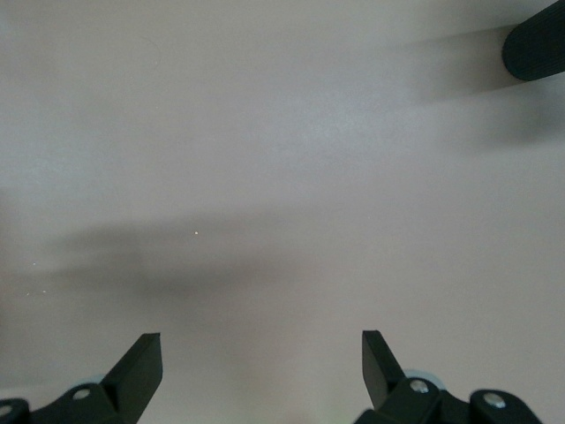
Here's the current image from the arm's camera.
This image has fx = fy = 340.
Compute the depth of the spot at pixel (357, 106) in camera coordinates. In millimetres, please.
Answer:
578 millimetres from the camera.
How far does the camera sit from the spot at pixel (226, 162)? In millimetres, please.
Answer:
597 millimetres from the camera.
Give the 3D distance separating the spot at pixel (397, 56) and the spot at pixel (226, 162). In millimetres, please.
Answer:
I'd say 339 millimetres.
From the camera, how far is the spot at pixel (290, 127)? In millimetres, please.
Answer:
Looks like 586 millimetres.
Compute the norm of the vector from the spot at pixel (357, 106) to the spot at pixel (463, 23). In millimetres, please.
Answer:
They're about 217 millimetres apart.
